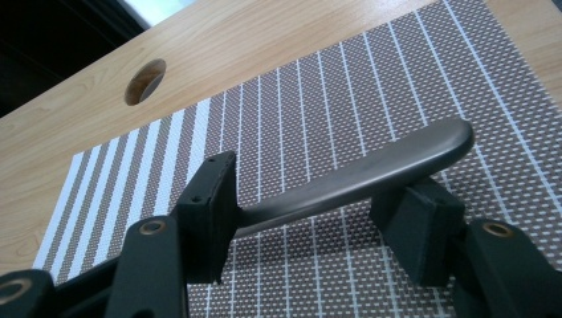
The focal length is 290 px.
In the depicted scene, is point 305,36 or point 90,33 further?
point 90,33

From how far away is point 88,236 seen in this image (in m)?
0.182

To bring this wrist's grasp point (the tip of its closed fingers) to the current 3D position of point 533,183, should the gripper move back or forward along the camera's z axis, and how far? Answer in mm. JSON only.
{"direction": "back", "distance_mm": 26}

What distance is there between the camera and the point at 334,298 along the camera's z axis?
0.097m

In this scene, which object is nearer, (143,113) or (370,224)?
(370,224)

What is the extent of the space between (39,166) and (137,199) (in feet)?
0.559

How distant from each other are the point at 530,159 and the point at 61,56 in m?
1.574

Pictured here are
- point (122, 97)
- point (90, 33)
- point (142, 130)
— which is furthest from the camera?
point (90, 33)

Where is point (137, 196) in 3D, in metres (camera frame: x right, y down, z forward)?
(-0.087, 0.023, 0.175)

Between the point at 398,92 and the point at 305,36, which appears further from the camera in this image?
the point at 305,36

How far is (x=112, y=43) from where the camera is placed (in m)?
1.228

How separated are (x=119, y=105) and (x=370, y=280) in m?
0.239

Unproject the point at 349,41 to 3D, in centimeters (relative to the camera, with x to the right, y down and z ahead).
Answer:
(3.5, -6.0, 14.8)

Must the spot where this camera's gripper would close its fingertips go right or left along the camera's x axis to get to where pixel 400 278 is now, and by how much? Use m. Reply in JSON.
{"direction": "right", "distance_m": 0.029}

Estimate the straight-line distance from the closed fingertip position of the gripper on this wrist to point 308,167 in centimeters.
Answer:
1.4

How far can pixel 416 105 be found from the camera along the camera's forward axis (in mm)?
115

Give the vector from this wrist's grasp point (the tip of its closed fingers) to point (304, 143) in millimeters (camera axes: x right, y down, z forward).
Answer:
(2, -13, 20)

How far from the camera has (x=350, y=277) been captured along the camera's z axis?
9.8 cm

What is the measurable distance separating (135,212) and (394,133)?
14.8 centimetres

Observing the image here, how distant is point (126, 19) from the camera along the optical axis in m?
1.655

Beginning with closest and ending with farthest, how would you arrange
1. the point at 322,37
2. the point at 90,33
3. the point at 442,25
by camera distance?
the point at 442,25 → the point at 322,37 → the point at 90,33

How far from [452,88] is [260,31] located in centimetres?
12.6

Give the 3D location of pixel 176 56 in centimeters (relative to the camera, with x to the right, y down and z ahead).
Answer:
(-8.4, -8.3, 23.2)

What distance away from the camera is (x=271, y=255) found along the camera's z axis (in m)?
0.116

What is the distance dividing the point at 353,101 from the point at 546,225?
7.9 cm

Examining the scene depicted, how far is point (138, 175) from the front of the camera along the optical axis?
185 mm

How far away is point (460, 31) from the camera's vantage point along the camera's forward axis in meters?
0.120
